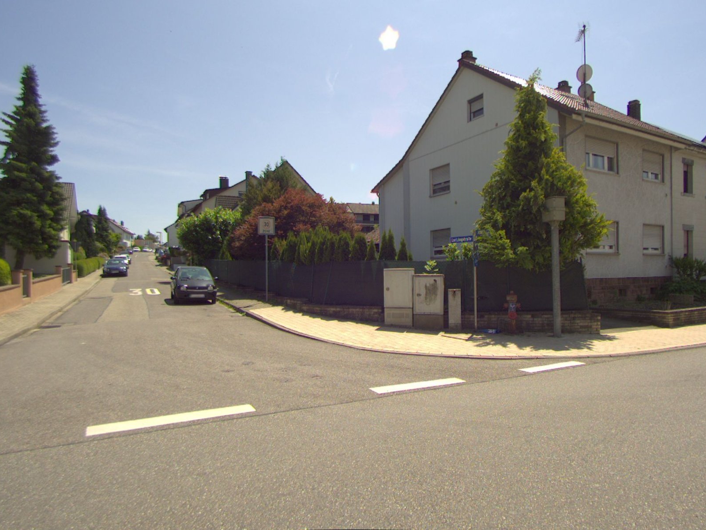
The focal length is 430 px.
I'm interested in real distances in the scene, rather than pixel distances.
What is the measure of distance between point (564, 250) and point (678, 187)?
1427 centimetres

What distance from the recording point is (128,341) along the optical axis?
851cm

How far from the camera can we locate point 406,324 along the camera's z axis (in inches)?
437

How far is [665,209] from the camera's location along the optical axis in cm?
1963

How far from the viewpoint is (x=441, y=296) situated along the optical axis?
37.4 feet

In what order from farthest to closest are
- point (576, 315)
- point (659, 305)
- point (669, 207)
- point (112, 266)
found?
point (112, 266), point (669, 207), point (659, 305), point (576, 315)

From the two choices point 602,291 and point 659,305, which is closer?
point 659,305

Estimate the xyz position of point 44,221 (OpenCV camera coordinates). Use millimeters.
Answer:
(-19095, -2561, 27172)

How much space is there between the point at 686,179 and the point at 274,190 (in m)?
20.5

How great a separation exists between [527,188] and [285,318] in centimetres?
753

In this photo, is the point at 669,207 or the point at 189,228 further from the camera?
the point at 189,228

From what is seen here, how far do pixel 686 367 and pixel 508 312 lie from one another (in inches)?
151

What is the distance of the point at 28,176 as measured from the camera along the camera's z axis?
88.1ft

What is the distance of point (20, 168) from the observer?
88.4ft

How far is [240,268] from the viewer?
71.2 ft

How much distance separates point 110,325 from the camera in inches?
421

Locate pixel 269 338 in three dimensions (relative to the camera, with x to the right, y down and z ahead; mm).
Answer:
(-1786, 1521, 9321)

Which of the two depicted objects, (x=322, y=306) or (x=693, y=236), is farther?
(x=693, y=236)

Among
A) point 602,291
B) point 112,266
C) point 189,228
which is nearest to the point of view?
point 602,291

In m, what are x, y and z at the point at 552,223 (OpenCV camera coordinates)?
(4.80, -0.95, 10.40)

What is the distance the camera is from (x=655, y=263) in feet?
62.9

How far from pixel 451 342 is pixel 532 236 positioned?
3960 mm

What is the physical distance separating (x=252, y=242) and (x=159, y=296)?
15.7 feet
